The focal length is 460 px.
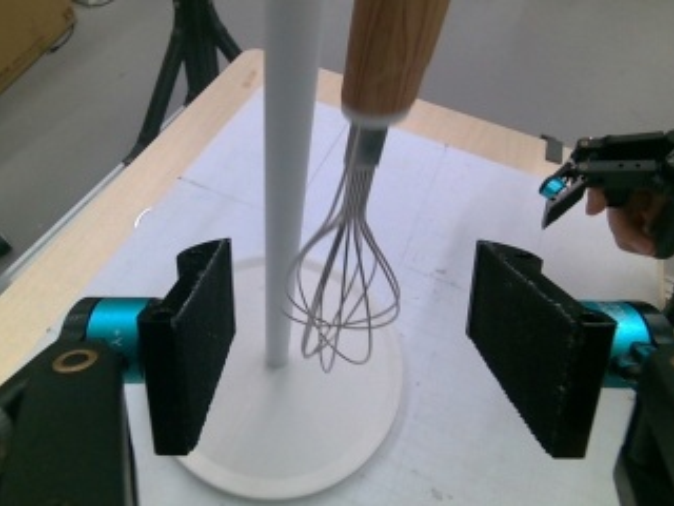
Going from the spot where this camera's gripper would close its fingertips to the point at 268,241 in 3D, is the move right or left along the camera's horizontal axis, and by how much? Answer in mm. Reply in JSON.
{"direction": "left", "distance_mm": 37}

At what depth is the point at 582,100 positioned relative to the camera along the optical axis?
1.726 metres

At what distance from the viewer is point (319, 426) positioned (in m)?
0.346

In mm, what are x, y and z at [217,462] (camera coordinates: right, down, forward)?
(-86, 150, 322)

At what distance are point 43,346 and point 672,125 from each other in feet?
6.676

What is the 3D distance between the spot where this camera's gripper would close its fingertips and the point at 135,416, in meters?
0.300

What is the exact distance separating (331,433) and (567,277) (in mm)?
290

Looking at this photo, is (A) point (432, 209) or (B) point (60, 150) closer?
(A) point (432, 209)

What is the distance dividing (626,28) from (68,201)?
2.344m

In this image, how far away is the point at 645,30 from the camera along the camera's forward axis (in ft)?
6.843

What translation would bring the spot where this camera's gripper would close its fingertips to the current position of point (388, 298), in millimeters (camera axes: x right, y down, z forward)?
(45, 35, 318)

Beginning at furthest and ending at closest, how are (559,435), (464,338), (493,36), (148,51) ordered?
(493,36)
(148,51)
(464,338)
(559,435)

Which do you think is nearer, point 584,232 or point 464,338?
point 464,338

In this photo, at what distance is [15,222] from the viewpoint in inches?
44.71

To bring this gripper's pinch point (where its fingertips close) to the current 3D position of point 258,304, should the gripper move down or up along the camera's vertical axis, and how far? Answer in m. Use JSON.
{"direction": "down", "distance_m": 0.038}

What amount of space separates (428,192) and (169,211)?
0.280 meters

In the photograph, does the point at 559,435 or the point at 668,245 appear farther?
the point at 668,245

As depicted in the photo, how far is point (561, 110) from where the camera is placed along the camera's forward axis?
1.672 meters

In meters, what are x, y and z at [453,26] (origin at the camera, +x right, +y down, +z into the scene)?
(0.485, -0.946, 1.933)

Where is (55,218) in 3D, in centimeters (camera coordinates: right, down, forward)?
(-74.3, -9.2, 115.9)

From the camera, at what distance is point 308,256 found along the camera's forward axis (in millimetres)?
437

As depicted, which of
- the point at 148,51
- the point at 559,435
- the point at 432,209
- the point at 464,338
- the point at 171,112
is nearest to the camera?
the point at 559,435

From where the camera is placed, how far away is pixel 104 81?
4.897 ft

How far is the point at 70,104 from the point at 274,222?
152.2cm

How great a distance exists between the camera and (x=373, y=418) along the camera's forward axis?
1.165ft

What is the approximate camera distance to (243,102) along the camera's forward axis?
592mm

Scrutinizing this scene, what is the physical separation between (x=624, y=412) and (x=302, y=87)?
1.309 ft
